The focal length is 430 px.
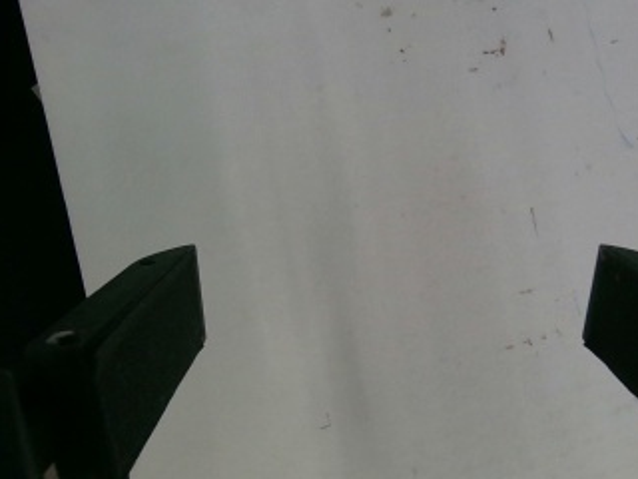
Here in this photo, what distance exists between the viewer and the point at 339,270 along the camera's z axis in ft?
0.750

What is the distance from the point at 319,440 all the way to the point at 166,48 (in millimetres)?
219

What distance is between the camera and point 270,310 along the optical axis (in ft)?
0.745

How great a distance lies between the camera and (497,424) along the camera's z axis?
228 millimetres

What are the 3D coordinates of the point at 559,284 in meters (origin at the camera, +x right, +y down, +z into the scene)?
(0.134, 0.025, 0.231)

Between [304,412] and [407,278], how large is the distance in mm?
88

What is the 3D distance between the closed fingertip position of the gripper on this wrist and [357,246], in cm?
11.8

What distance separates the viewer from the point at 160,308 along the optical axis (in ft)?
0.265

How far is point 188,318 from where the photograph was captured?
9.3cm

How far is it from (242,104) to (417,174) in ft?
0.328

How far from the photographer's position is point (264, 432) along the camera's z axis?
0.225 meters

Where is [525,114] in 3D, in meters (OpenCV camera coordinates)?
(0.116, -0.070, 0.234)

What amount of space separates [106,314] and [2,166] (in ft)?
0.675

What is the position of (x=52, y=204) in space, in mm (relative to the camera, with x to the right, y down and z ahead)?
(-133, -18, 228)

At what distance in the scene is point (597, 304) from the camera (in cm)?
9.0

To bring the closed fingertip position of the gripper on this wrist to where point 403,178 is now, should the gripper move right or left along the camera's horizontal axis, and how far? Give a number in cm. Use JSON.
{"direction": "right", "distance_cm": 2.8}

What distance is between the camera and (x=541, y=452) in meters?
0.228

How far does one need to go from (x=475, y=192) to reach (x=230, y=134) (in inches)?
5.32

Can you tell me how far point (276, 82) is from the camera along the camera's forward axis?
231 millimetres

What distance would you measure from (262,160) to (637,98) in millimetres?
218

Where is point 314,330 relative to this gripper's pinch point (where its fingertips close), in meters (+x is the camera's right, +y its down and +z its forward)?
(-0.020, 0.039, 0.116)

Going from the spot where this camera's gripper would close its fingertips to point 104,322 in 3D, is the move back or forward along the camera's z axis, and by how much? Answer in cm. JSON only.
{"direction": "back", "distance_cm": 4.3}
